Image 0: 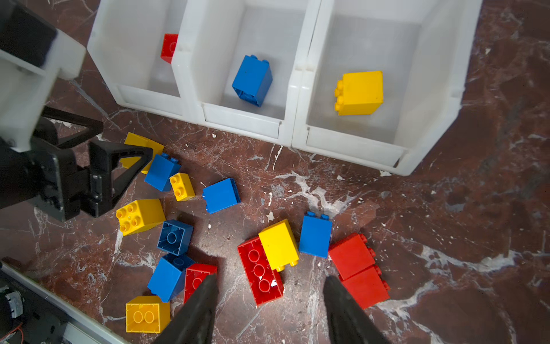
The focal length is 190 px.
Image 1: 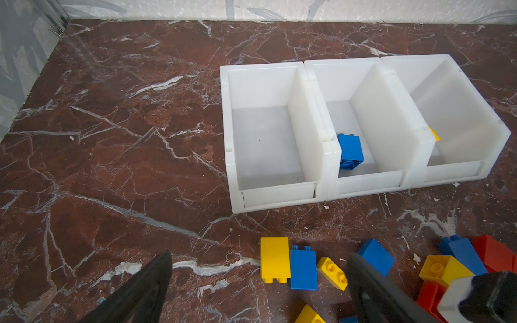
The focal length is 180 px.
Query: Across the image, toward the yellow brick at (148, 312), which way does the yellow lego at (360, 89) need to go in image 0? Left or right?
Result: left
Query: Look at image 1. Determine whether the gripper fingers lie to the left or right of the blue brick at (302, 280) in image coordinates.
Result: left
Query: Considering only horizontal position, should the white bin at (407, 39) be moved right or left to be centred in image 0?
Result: left
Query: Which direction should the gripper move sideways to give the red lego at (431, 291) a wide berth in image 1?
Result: left
